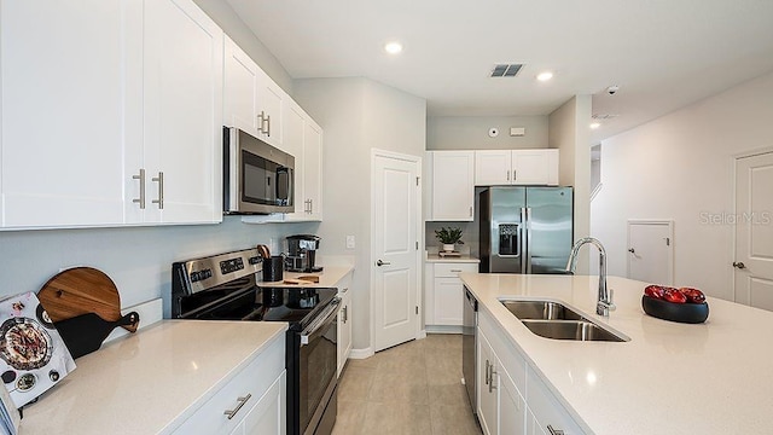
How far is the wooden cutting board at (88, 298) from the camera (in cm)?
118.3
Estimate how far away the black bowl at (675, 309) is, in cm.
151.1
